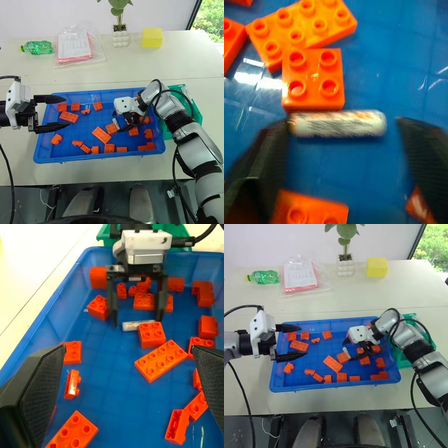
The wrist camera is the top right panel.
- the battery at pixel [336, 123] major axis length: 5 centimeters.
